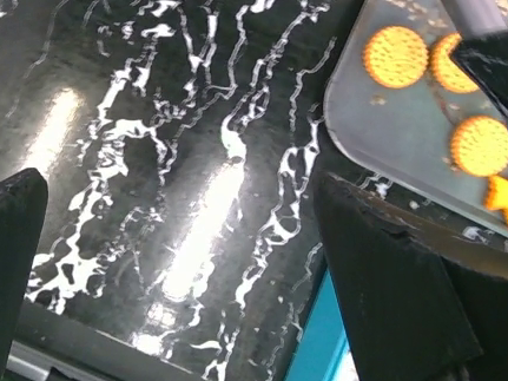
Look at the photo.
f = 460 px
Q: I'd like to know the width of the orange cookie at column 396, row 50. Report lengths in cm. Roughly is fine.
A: Approx. 5cm
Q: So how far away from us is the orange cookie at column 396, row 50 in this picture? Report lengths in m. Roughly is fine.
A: Approx. 0.35m
